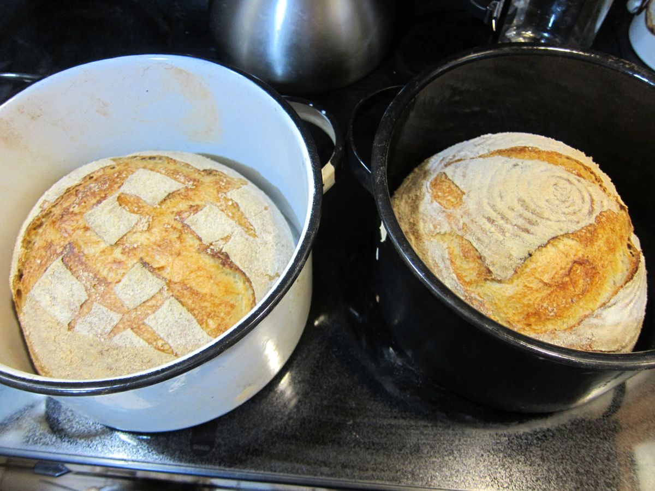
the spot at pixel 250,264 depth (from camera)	483 mm
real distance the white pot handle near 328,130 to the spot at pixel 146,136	161 mm
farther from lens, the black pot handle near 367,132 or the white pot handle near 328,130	the black pot handle
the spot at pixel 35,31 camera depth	649 mm
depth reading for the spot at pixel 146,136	569 mm
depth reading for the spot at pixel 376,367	525 mm
